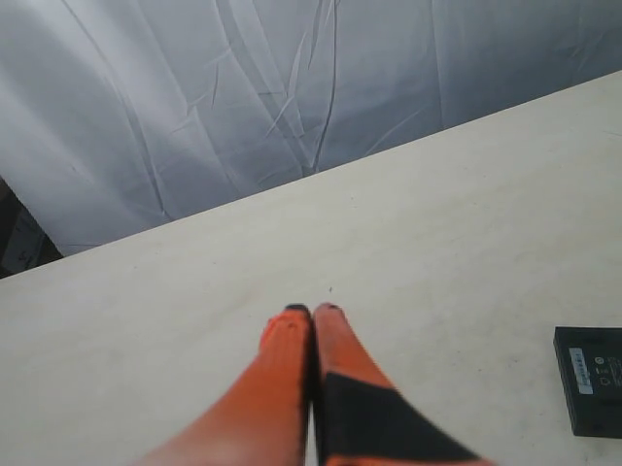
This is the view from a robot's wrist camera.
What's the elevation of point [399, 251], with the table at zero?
Its height is 0.0 cm.
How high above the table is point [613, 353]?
Its height is 2.7 cm.
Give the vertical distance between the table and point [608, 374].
Its height is 2.7 cm.
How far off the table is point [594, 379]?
It's 2.7 cm up.
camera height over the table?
It's 39.8 cm up.
